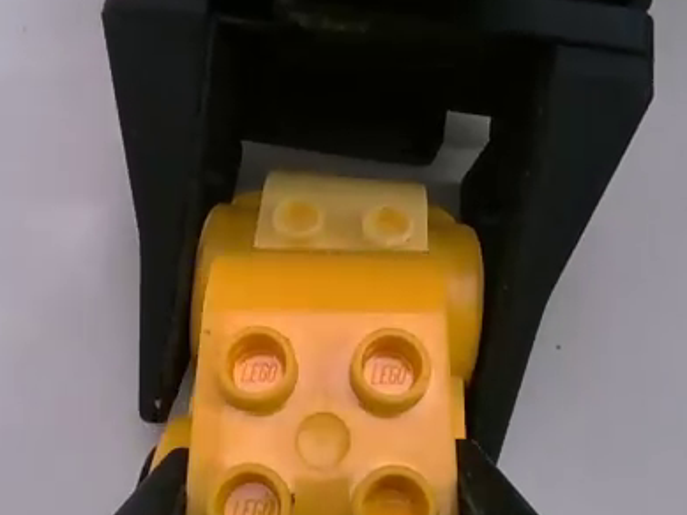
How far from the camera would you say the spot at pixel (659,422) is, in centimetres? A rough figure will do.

16 centimetres

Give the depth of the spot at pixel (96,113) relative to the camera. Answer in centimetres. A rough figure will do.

20 centimetres

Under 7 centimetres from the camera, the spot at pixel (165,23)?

no

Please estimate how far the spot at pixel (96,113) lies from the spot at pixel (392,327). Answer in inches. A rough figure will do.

5 inches

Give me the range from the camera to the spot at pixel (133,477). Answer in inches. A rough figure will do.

5 inches

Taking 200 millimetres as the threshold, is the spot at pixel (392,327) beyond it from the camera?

no

